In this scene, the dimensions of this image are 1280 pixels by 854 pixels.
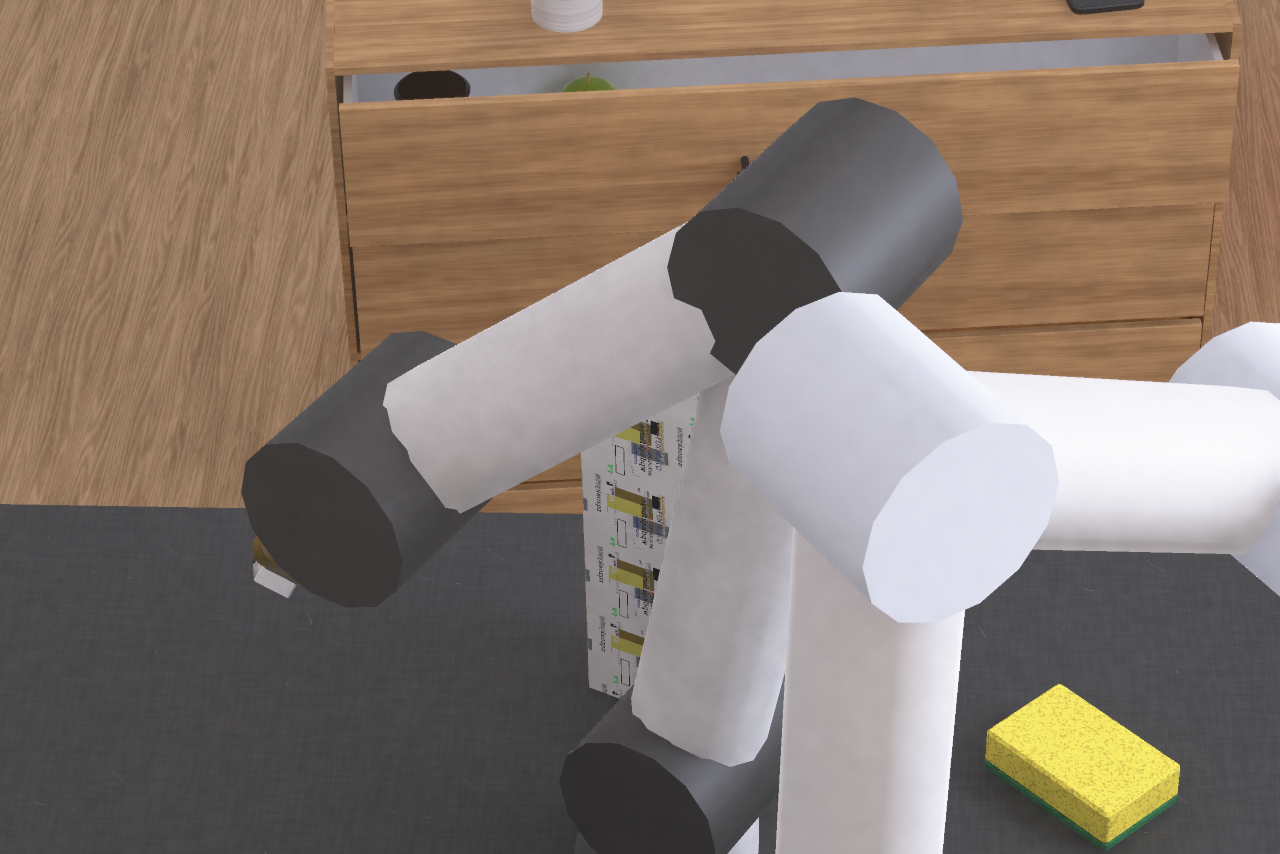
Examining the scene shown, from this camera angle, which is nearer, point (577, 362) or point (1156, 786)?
point (577, 362)

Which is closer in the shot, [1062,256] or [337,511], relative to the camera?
[337,511]

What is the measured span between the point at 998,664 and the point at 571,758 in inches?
14.88

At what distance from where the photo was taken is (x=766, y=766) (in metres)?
2.092

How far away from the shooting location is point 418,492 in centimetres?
190.8

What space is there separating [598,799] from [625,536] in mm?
205

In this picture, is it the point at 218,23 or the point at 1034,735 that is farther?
the point at 218,23

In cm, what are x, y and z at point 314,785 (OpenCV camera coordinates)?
(-20.6, 22.7, 226.4)

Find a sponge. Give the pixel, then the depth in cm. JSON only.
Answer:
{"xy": [1082, 767], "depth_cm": 222.0}

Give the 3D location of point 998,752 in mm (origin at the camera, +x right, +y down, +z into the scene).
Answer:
(225, 204, 2247)

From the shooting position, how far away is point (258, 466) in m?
1.928

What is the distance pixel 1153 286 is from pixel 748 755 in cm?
160.1

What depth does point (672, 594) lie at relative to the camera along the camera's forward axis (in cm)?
199.2

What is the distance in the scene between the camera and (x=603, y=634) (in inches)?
90.34

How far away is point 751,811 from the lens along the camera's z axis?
208.7cm

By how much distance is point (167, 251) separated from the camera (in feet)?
14.153

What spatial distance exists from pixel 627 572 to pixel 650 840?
0.728 ft

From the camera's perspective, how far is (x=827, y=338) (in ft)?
5.371
